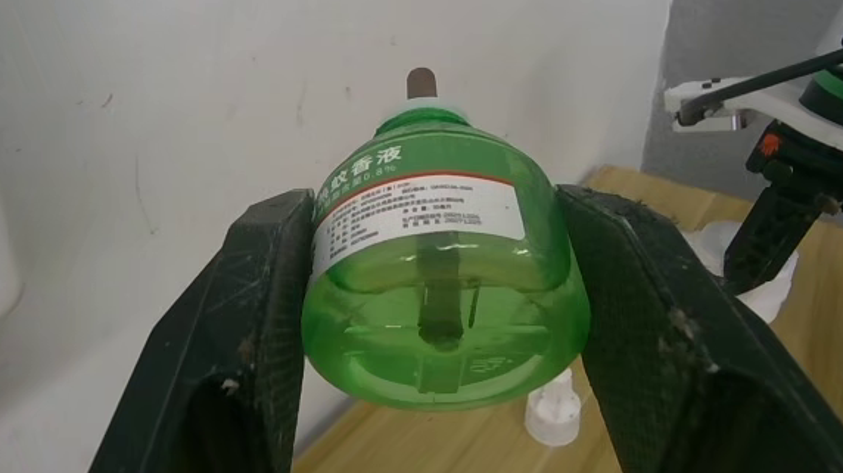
Q: If they were matching objects, which would take up fewer pixels in this wrist-camera shot, the bottle at column 448, row 302 or the white cap at column 553, row 410?
A: the white cap
Q: In a Cartesian frame with y pointing up over the image, would subtracting the y of the white cap at column 553, row 410 from the y of the bottle at column 448, row 302 give a negative or positive number?
A: positive
Q: If the robot must leave behind whichever item appears nearer the top of the photo, which of the white cap at column 553, row 410 or the bottle at column 448, row 302 does it take?
A: the white cap
